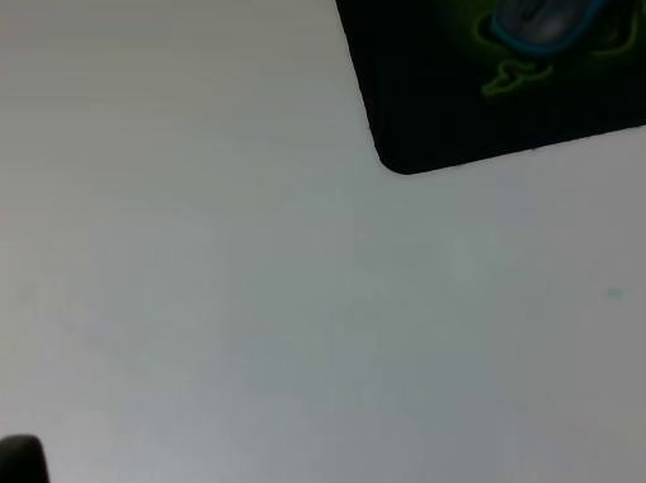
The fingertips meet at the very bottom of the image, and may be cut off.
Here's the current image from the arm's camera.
Query: Need to align with the mouse: what's my horizontal and vertical correction?
a) right: 121 millimeters, down: 44 millimeters b) right: 121 millimeters, up: 44 millimeters c) left: 121 millimeters, up: 44 millimeters d) left: 121 millimeters, down: 44 millimeters
Result: b) right: 121 millimeters, up: 44 millimeters
